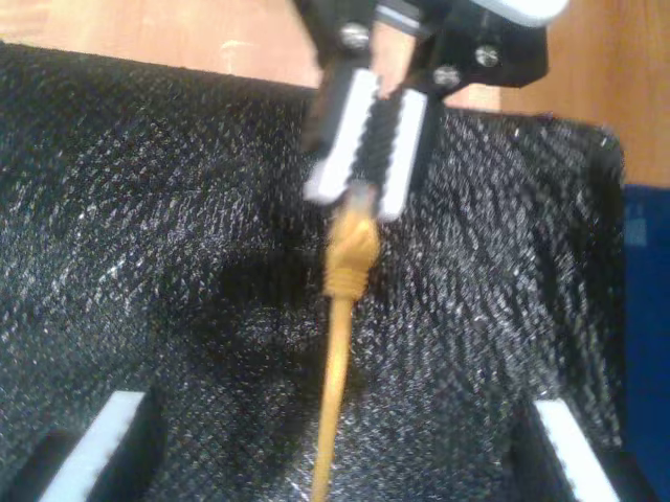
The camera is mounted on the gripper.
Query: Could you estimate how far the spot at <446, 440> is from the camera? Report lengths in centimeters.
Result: 45.5 cm
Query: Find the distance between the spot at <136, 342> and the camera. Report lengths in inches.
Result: 17.4 in
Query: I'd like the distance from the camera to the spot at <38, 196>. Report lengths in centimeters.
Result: 45.6 cm
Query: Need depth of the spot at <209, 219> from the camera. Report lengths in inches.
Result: 18.4 in
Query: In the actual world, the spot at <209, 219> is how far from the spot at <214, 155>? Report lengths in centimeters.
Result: 4.9 cm
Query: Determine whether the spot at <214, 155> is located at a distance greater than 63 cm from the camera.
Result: No
